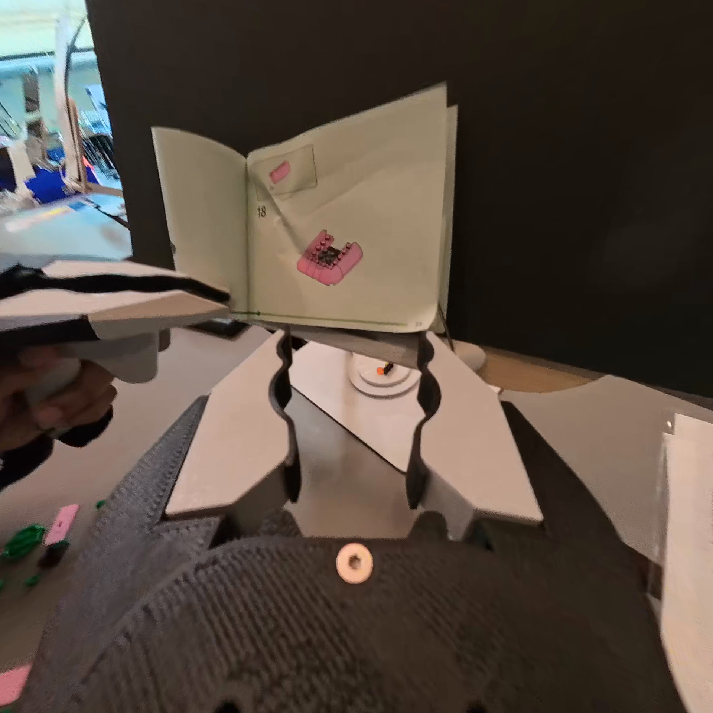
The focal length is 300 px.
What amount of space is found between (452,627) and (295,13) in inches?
9.32

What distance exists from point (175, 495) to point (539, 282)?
0.146 meters

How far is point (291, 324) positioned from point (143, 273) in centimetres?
8.7

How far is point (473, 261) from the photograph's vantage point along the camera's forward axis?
139 millimetres

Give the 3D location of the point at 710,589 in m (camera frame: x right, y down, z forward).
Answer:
(0.212, 0.139, 0.179)

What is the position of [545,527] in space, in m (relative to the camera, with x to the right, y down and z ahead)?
(0.037, 0.034, 0.059)

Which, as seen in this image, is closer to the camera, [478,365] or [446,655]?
[446,655]

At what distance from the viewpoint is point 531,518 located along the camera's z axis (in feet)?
0.198

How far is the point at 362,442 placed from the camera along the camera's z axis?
0.937 feet

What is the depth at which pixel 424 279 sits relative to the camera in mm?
143

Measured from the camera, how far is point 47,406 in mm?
179

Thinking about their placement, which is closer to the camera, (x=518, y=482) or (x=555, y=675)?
(x=555, y=675)

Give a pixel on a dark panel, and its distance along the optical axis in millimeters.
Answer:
[578, 154], 109 millimeters

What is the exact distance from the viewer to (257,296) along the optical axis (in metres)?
0.205

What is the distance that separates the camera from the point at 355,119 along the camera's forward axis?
14.6 centimetres

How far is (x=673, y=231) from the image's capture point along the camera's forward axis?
0.103m

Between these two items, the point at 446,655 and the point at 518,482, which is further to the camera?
the point at 518,482

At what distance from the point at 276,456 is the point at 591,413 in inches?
12.17
